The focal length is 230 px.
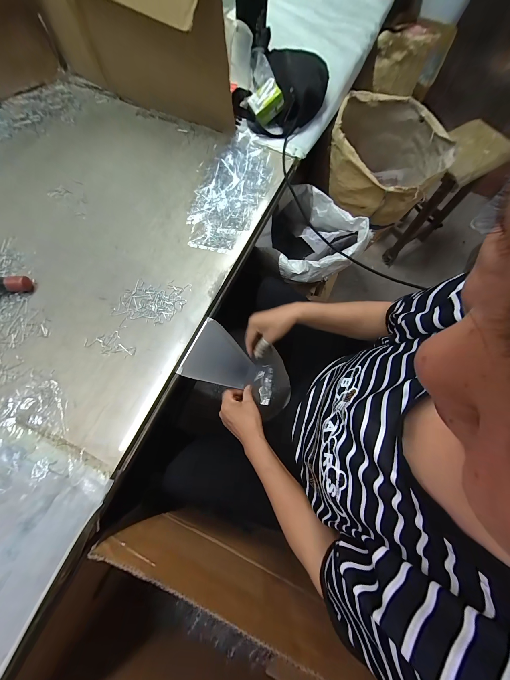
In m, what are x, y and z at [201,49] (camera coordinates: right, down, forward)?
(-0.102, -0.551, 0.435)

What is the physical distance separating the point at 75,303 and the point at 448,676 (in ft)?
1.965

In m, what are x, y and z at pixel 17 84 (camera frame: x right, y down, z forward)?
(-0.639, -0.689, 0.618)

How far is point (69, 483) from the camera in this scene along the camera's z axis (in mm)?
342

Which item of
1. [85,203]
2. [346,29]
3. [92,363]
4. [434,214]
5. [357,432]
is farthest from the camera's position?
[434,214]

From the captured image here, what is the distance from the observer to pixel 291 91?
1.799 feet

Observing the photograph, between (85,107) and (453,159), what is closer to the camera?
(85,107)

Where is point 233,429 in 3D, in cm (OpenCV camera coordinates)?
(-4.1, 16.7, 43.0)

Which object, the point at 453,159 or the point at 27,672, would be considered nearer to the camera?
the point at 27,672

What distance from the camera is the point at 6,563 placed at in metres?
0.312

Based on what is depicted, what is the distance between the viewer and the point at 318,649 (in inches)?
13.05

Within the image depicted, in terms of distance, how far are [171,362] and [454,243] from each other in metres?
1.987

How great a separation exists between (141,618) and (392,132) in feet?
5.551

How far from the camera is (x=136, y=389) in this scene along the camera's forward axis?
0.388m

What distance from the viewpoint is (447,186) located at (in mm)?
954

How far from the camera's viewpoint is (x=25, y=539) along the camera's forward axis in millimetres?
319

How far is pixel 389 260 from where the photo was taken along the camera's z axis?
143.4cm

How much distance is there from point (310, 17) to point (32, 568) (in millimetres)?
1617

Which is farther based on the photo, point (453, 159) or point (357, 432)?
point (453, 159)

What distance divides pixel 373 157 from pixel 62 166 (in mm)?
1041

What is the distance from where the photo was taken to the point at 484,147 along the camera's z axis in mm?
980

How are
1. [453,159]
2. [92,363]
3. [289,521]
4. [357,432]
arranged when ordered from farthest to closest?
[453,159], [92,363], [289,521], [357,432]

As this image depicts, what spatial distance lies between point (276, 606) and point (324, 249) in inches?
30.06
